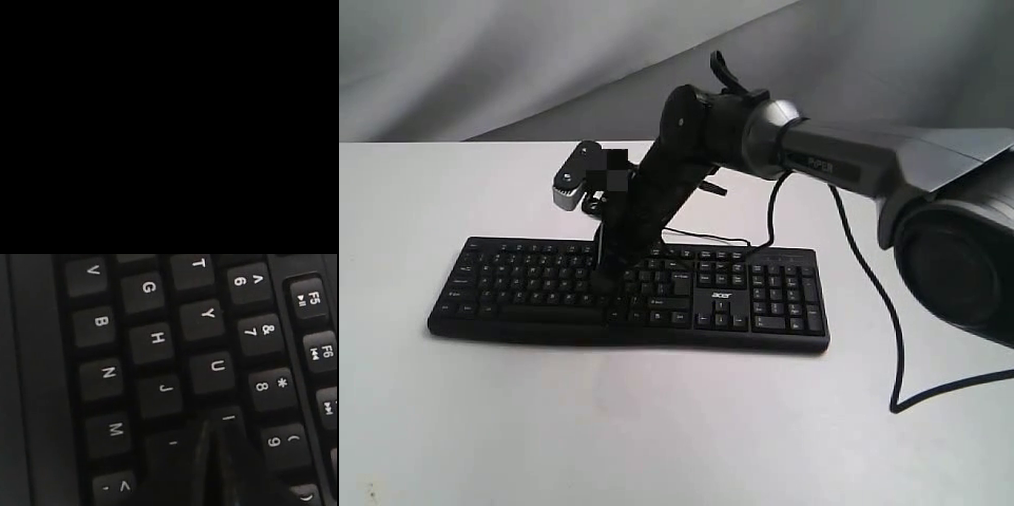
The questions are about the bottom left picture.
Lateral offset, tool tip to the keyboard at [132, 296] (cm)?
left 2.8 centimeters
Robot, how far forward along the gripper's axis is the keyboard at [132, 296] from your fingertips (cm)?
approximately 4.7 centimeters
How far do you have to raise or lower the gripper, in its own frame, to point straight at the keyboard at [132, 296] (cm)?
up 4.1 centimeters
